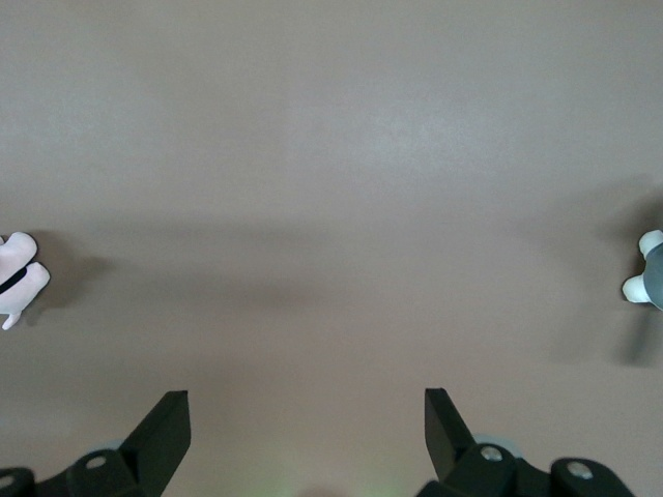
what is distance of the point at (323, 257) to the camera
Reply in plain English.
The point at (323, 257) is at a depth of 23.9 in.

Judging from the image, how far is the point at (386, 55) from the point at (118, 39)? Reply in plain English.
The point at (386, 55) and the point at (118, 39) are 14.8 in apart.

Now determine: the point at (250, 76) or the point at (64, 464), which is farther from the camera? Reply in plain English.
Comparing the point at (64, 464) and the point at (250, 76), the more distant object is the point at (64, 464).

